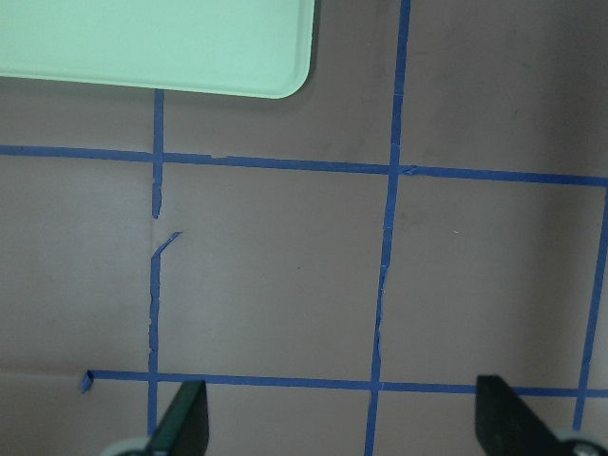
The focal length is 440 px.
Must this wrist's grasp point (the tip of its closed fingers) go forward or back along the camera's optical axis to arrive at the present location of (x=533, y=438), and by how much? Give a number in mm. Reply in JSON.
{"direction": "back", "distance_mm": 51}

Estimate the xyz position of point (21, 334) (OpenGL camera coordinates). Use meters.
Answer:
(-0.306, -0.114, -0.473)

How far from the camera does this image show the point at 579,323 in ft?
1.61

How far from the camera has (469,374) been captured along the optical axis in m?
0.50

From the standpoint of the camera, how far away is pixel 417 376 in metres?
0.49

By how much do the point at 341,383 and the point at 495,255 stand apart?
22.0cm

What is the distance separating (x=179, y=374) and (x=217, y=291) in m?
0.10

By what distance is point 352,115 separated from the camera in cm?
45.4

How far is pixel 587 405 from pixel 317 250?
1.189 ft

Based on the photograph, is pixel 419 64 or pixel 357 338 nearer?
pixel 419 64

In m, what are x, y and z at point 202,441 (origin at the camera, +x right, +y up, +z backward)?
(-0.033, -0.067, -0.140)

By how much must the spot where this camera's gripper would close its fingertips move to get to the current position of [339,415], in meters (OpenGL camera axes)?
(0.027, -0.152, -0.337)

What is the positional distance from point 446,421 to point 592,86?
395 millimetres

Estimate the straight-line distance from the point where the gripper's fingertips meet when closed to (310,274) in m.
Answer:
0.31

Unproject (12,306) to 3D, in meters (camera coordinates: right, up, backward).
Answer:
(-0.312, -0.082, -0.469)

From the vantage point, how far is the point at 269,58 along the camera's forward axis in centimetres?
44.1

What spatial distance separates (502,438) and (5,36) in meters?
0.53

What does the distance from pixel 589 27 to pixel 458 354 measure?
0.37 meters

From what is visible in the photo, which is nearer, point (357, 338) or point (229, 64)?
point (229, 64)

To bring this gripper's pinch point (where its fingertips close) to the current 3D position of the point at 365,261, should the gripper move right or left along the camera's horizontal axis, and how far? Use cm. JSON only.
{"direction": "right", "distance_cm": 5.3}

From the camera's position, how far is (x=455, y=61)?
45.0 cm

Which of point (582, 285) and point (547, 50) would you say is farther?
point (582, 285)

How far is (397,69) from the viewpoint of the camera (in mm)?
449

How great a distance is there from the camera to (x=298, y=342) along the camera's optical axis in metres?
0.48

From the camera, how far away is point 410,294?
481mm
